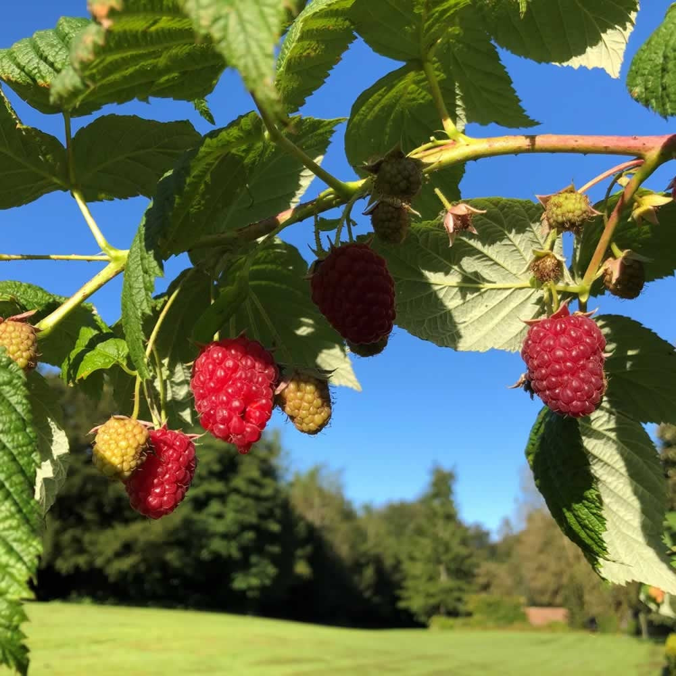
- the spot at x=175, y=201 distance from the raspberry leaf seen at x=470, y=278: 86 mm
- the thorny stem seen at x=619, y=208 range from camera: 221 mm
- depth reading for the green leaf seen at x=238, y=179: 220 mm
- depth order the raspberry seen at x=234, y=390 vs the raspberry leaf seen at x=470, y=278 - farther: the raspberry leaf
